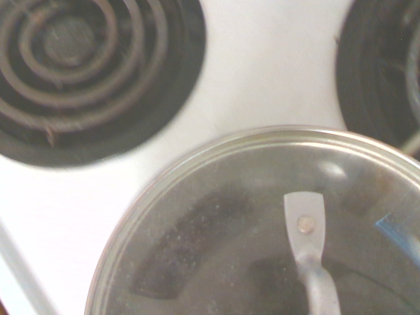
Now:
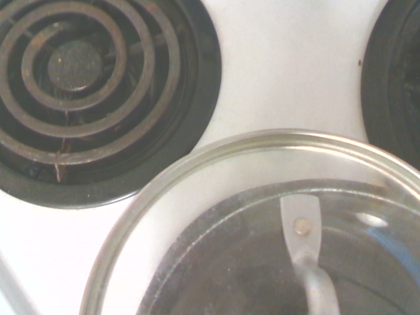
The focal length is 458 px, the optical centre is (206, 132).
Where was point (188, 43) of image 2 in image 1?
[175, 21]
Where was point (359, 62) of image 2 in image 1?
[336, 38]
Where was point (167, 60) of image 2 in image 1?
[155, 36]
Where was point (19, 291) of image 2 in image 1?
[11, 247]
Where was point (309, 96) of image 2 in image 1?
[288, 70]
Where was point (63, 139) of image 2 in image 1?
[56, 108]
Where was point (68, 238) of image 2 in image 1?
[59, 199]
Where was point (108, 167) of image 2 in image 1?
[98, 134]
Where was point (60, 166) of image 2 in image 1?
[53, 133]
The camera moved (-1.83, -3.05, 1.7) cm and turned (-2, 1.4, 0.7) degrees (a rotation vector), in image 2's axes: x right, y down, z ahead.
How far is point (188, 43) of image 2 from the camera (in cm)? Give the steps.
Same point in image 1: (175, 21)
Lens distortion: small
With the camera's turn undone = (175, 21) rotated by (2, -1.4, -0.7) degrees = (162, 4)
Parallax in y = 4 - 43 = -39 px
Pixels from centre = 4 - 132 = -128 px
Depth = (focal length * move down - pixels from centre * move ahead) / parallax = (458 * (-3.05) - (-128) * 1.7) / (-39) = (-1396.9 - (-217.6)) / (-39) = -1179.3 / (-39) = 30.2 cm
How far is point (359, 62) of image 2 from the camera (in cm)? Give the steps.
Same point in image 1: (336, 38)
Lens distortion: small
With the camera's turn undone = (336, 38) rotated by (2, -1.4, -0.7) degrees = (324, 20)
Parallax in y = 20 - 62 = -42 px
Pixels from centre = 20 - 132 = -112 px
Depth = (focal length * move down - pixels from centre * move ahead) / parallax = (458 * (-3.05) - (-112) * 1.7) / (-42) = (-1396.9 - (-190.4)) / (-42) = -1206.5 / (-42) = 28.7 cm
